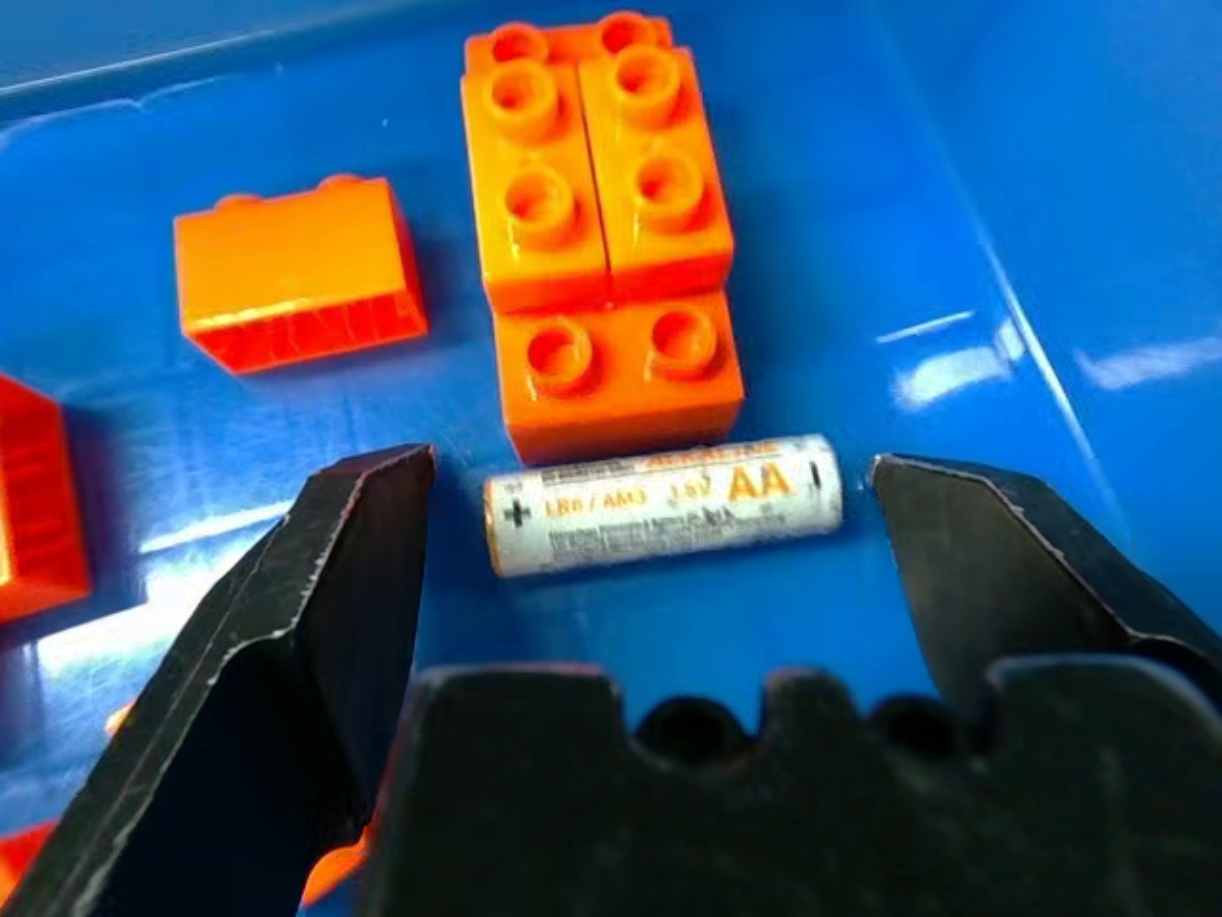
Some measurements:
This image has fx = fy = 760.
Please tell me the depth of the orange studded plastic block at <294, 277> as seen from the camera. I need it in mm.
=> 102 millimetres
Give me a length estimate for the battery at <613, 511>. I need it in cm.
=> 5 centimetres
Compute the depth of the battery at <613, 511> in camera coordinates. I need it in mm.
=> 98 millimetres
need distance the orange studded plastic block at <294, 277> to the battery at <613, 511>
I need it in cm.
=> 5 centimetres
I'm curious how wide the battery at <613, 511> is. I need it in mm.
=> 13 millimetres
